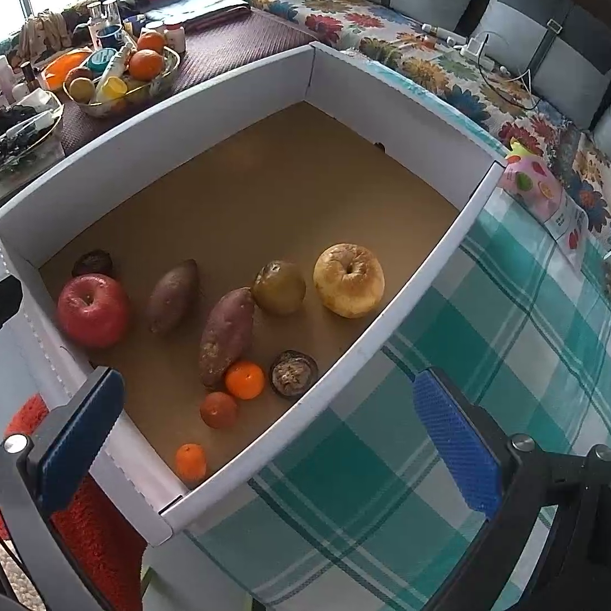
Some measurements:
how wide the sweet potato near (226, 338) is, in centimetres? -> It's about 4 cm across.
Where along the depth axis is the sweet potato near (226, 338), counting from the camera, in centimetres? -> About 27 cm from the camera.
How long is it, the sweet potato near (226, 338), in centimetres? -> Maybe 9 cm.
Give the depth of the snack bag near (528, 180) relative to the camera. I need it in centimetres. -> It's 39 cm away.
